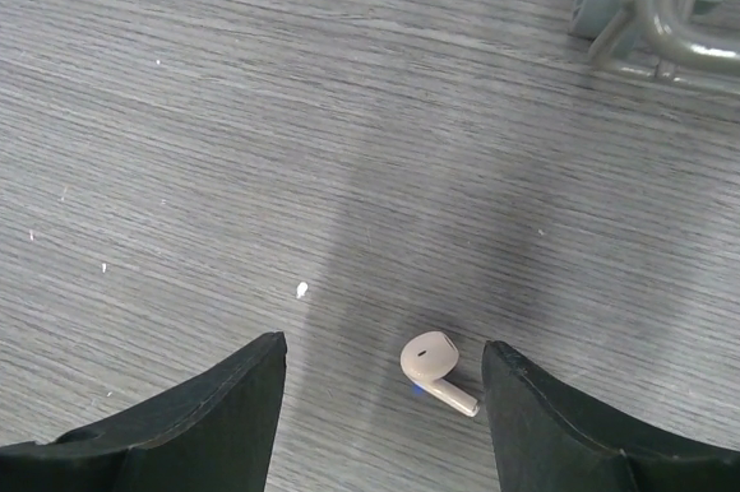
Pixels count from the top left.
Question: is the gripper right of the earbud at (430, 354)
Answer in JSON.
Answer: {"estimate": false}

